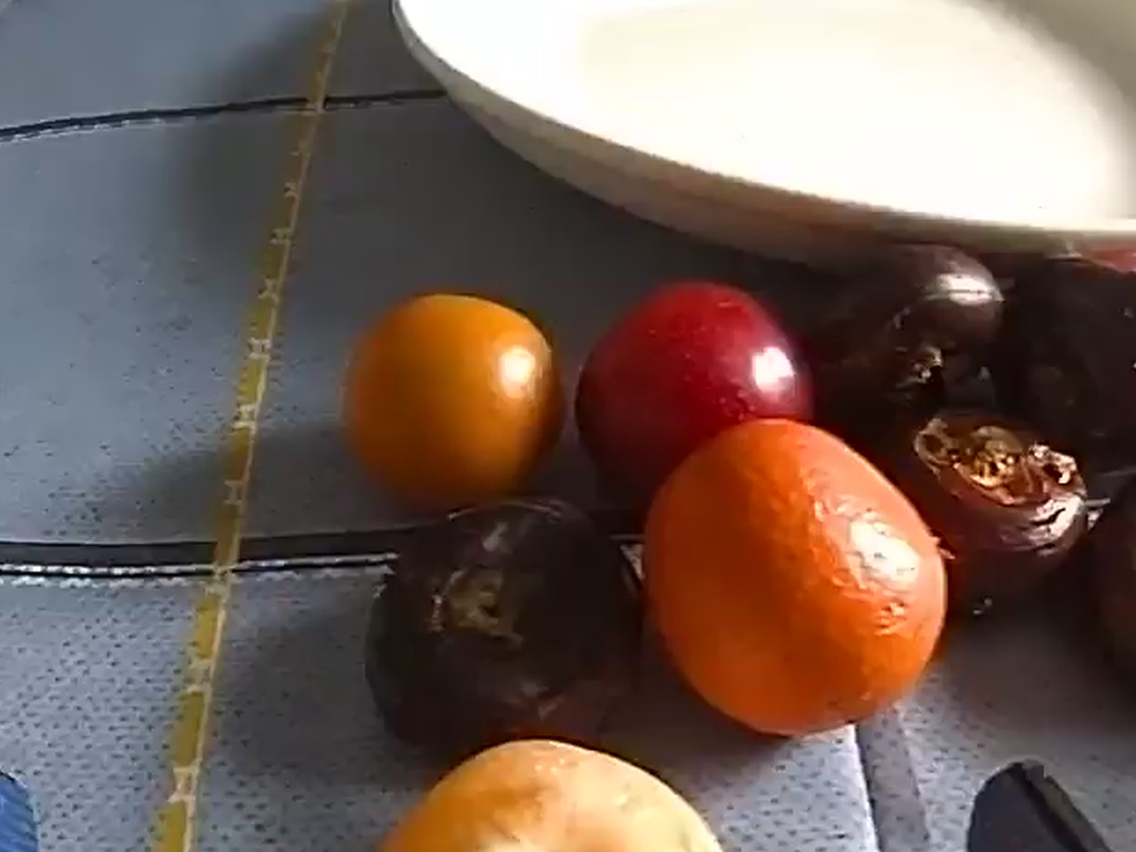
Between the orange at (793,581) and the dark red fruit at (701,356), the greater distance from the camera belongs to the dark red fruit.
The width across the orange at (793,581) works out to 4cm.
